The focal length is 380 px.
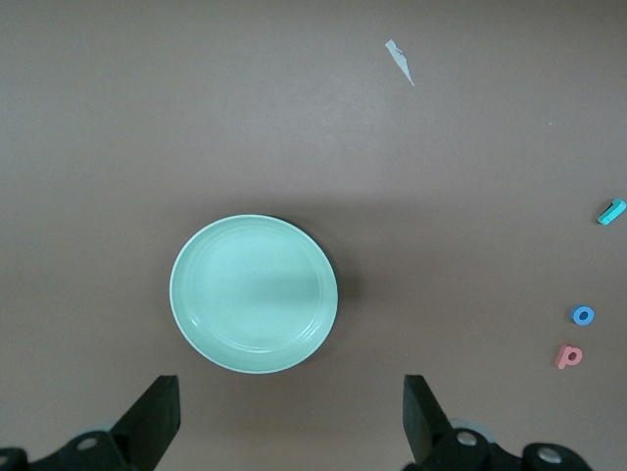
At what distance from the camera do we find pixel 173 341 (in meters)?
0.490

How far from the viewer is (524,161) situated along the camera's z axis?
0.432 metres

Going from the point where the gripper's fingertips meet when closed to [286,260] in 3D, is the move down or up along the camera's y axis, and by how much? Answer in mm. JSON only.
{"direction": "up", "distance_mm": 37}

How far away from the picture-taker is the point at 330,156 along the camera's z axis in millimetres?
437

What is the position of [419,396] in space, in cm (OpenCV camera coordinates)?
(3.5, 5.3, 12.8)

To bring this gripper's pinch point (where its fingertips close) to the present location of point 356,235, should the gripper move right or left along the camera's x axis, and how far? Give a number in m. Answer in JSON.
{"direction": "right", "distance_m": 0.058}

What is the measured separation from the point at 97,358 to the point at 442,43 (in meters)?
0.571

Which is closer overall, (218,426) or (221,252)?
(221,252)

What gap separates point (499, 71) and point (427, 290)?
0.262m

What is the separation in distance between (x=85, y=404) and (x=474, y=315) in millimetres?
531

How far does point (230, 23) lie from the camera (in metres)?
0.408

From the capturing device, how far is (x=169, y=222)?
45.7 cm

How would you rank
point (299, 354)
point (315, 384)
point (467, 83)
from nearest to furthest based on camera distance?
point (467, 83) → point (299, 354) → point (315, 384)

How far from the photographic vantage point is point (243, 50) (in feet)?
1.357

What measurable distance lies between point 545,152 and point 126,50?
0.483m

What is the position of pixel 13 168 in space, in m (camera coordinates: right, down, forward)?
(-0.360, -0.085, 0.446)

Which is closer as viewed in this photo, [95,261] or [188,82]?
[188,82]

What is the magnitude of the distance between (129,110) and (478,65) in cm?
39.3

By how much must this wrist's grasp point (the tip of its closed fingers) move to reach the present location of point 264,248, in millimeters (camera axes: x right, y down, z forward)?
(-52, -52, 290)

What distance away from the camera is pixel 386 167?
1.436 feet

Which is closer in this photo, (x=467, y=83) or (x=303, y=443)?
(x=467, y=83)

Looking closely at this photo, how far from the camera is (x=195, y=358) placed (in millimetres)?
495

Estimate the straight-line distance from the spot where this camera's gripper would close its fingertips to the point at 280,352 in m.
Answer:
0.322

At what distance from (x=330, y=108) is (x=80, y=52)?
0.284 metres

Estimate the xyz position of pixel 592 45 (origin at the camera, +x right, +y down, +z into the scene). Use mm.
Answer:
(296, -208, 405)

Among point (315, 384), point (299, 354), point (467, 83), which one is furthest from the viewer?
point (315, 384)

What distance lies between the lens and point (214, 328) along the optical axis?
0.473 m
